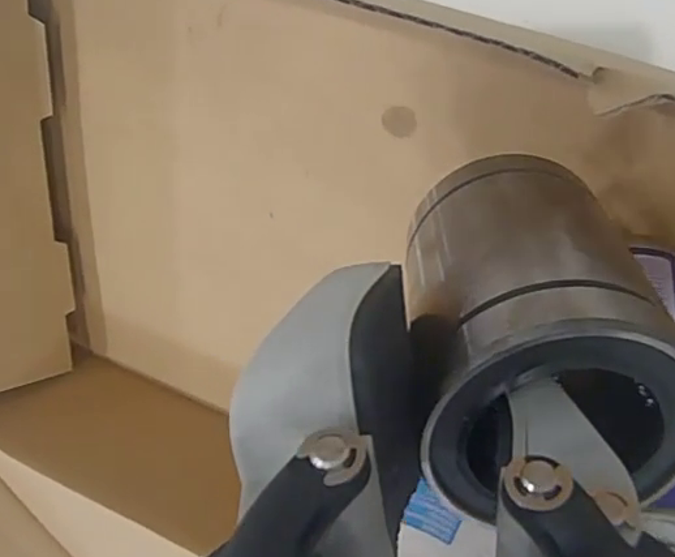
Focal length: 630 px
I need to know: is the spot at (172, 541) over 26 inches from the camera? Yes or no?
No.
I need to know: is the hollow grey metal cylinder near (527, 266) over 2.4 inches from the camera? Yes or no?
Yes.
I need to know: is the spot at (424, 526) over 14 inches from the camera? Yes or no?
No.
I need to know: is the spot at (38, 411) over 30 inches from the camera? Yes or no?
No.
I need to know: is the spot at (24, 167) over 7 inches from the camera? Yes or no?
Yes.
